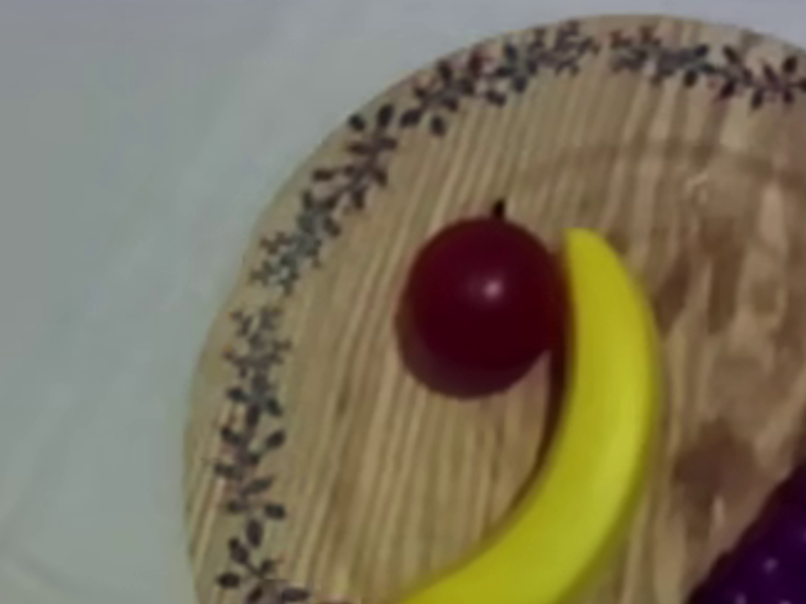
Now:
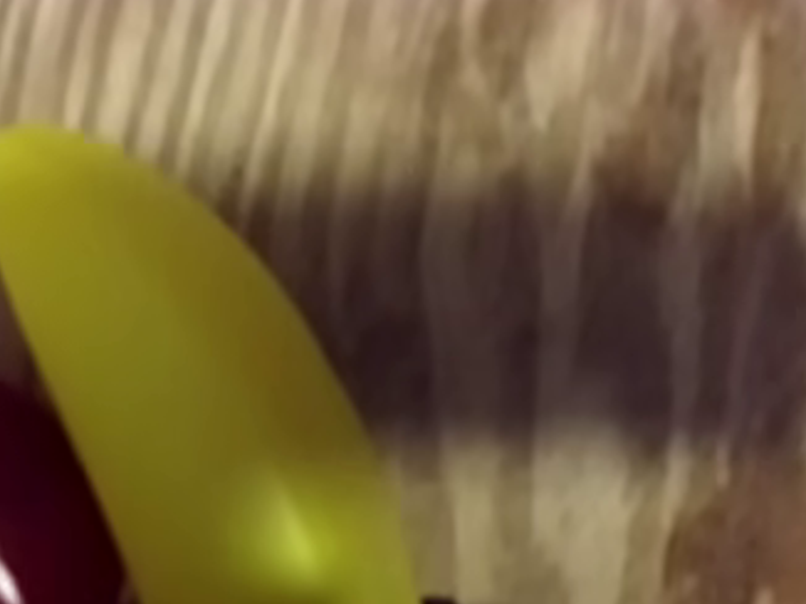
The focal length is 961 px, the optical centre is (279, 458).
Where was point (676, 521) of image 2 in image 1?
[675, 457]
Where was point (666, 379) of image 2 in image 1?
[669, 395]
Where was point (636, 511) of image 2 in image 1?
[656, 451]
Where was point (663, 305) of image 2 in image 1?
[669, 364]
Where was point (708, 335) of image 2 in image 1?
[688, 378]
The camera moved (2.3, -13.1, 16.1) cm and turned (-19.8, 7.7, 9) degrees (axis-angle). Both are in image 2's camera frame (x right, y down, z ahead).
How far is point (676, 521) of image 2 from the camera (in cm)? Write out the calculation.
Match in image 1: (675, 457)
Lens distortion: too large to triangulate
Estimated depth ~ 13.4 cm
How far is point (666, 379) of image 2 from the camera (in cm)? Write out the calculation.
Match in image 1: (669, 395)
Lens distortion: too large to triangulate
Estimated depth ~ 12.9 cm
